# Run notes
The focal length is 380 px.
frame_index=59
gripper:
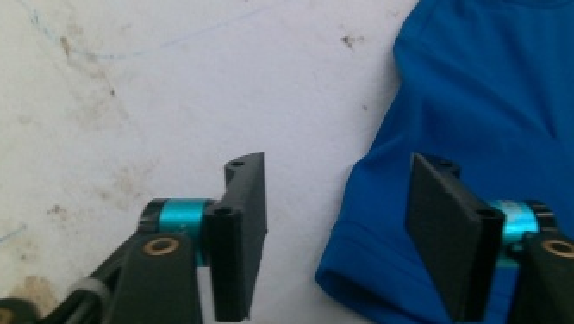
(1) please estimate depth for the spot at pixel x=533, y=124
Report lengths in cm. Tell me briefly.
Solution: 17.3 centimeters or so.
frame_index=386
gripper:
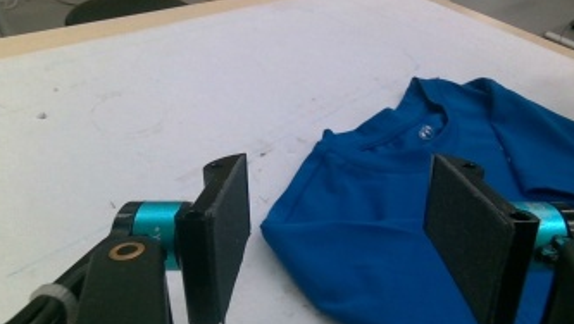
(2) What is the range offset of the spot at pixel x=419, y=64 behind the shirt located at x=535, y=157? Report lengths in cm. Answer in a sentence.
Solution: The spot at pixel x=419, y=64 is 10.8 centimeters farther back.
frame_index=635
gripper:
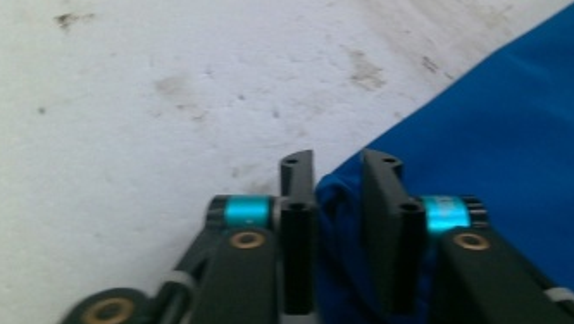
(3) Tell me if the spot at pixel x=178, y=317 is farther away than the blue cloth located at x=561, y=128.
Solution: no
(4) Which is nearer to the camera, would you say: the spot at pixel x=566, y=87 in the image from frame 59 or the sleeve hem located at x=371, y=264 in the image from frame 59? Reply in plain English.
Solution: The sleeve hem located at x=371, y=264 in the image from frame 59, it seems.
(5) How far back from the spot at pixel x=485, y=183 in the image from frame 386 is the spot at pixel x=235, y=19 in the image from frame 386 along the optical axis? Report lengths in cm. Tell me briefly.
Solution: About 32.9 centimeters.
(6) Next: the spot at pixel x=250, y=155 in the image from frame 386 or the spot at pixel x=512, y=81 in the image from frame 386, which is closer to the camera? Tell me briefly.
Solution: The spot at pixel x=250, y=155 in the image from frame 386.
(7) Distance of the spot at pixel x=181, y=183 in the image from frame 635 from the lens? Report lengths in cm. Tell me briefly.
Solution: Depth: 11.7 centimeters.
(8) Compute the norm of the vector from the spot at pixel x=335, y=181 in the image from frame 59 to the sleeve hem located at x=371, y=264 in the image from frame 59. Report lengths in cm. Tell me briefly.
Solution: Looks like 3.5 centimeters.
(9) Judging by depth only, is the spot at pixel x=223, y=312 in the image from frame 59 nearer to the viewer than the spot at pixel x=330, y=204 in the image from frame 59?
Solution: yes
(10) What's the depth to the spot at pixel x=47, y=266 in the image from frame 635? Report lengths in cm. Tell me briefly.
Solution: 10.0 centimeters from the camera.
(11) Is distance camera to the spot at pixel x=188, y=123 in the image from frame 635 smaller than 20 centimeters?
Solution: yes
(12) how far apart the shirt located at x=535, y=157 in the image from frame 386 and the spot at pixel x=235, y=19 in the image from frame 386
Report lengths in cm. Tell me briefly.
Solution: Looks like 32.0 centimeters.
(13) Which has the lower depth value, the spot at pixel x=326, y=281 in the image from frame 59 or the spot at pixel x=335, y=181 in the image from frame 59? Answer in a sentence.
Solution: That's the spot at pixel x=326, y=281 in the image from frame 59.
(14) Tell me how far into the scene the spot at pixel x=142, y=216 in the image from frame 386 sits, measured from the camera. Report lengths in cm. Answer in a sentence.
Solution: It's roughly 8.3 centimeters from the lens.
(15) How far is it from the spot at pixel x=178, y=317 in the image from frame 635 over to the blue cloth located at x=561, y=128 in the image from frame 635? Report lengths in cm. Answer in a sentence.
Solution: That's roughly 15.1 centimeters.
